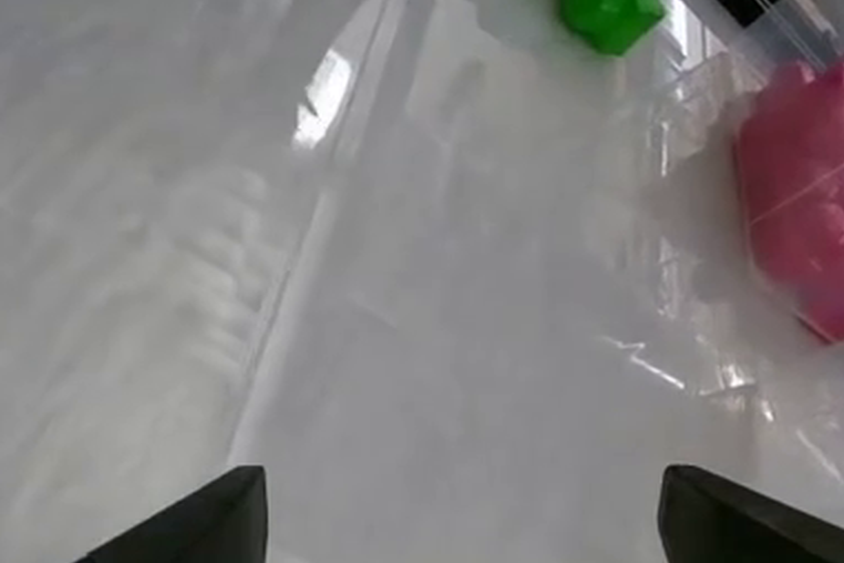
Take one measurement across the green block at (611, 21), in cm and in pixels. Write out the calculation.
True size ≈ 4.7 cm
Endpoints: (563, 21), (659, 21)
Size in pixels = 659 - 563 = 96 px
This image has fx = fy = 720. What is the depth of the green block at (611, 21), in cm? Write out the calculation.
Distance = focal length × true size / size in pixels = 720 × 4.7 / 96 = 35.2 cm
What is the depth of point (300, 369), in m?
0.204
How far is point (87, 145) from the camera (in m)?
0.189
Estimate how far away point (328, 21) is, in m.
0.263
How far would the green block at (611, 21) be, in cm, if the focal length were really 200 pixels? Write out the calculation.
Distance = focal length × true size / size in pixels = 200 × 4.7 / 96 = 9.8 cm
